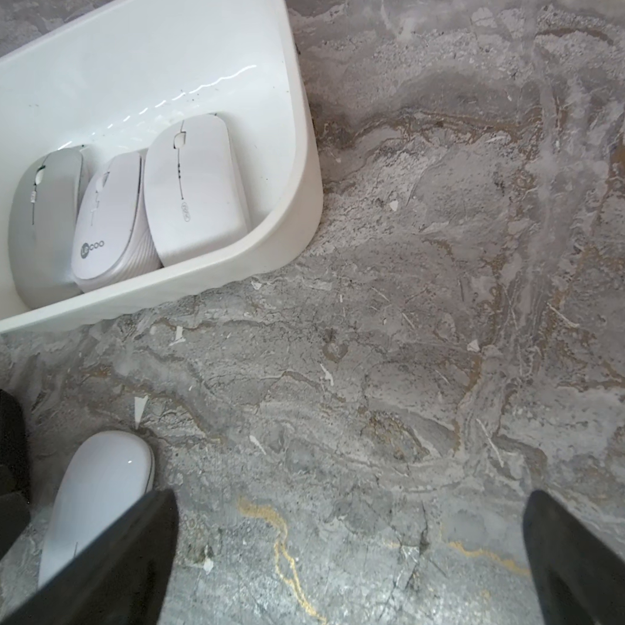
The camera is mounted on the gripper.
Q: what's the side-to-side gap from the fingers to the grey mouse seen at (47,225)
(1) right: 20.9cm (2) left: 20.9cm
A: 2
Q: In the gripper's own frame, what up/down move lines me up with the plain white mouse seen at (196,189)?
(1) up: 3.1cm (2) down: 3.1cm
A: 1
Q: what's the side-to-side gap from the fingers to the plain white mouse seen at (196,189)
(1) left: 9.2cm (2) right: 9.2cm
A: 1
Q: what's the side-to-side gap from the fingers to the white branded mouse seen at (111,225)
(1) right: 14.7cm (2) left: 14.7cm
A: 2
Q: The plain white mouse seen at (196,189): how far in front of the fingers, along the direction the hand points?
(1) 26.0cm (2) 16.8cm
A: 2
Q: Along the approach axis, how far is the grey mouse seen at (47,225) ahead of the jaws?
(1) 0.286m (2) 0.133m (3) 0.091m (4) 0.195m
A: 4
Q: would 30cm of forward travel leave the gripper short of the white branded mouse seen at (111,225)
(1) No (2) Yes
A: 1
